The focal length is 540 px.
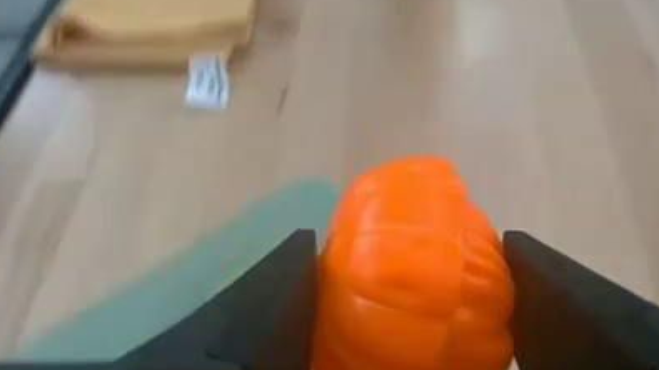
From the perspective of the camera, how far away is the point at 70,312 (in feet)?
1.114

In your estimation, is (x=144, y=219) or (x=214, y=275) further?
(x=144, y=219)

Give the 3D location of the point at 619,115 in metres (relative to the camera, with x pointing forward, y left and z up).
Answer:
(0.384, -0.213, 0.051)

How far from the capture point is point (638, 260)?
1.050ft

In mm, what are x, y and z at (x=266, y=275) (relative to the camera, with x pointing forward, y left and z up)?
(85, 10, -14)

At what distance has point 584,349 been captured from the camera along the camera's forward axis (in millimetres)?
69

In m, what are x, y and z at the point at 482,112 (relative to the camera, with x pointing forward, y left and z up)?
(0.399, -0.115, 0.055)

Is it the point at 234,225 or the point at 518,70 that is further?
the point at 518,70

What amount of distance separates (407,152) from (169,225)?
0.567 feet

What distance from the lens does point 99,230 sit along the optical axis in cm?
37.2

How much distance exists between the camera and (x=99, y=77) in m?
0.464

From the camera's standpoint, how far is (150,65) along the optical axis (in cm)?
46.1

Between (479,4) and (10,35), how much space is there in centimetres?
188.2

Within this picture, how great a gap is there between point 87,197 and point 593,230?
0.344m

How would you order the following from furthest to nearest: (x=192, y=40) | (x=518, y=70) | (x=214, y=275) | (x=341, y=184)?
(x=192, y=40) → (x=518, y=70) → (x=341, y=184) → (x=214, y=275)

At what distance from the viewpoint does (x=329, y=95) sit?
1.394ft

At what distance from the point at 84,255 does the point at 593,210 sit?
0.335 metres

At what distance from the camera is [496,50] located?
1.430 ft

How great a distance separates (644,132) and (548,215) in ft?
0.345

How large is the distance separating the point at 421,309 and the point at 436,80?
1.172 ft

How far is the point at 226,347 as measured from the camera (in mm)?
64

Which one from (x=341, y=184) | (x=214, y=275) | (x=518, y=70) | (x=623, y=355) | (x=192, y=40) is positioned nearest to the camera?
(x=623, y=355)
